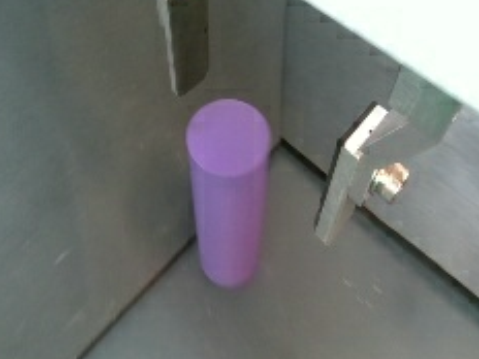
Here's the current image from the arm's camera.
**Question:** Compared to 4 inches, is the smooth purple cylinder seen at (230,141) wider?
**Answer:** no

